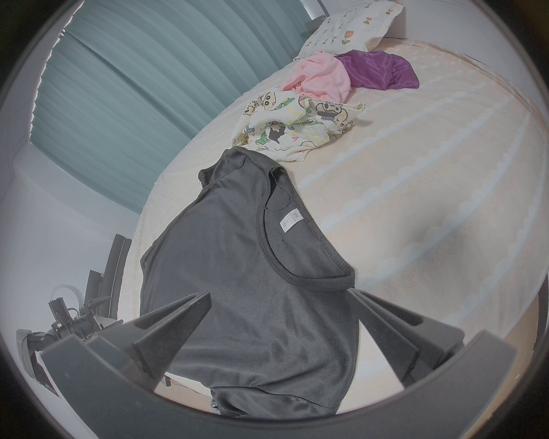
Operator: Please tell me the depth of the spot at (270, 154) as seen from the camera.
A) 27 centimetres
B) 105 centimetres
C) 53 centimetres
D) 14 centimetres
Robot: A
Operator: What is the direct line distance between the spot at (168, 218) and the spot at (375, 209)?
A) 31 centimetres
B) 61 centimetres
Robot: B
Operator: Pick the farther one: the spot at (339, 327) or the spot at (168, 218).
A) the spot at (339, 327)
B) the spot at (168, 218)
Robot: B
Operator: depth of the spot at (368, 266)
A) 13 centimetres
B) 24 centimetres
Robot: A
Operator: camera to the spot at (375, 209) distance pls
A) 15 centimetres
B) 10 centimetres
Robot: A
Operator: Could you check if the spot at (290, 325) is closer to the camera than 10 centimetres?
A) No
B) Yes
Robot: A
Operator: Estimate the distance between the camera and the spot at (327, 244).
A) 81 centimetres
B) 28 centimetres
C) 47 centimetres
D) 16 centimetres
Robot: D
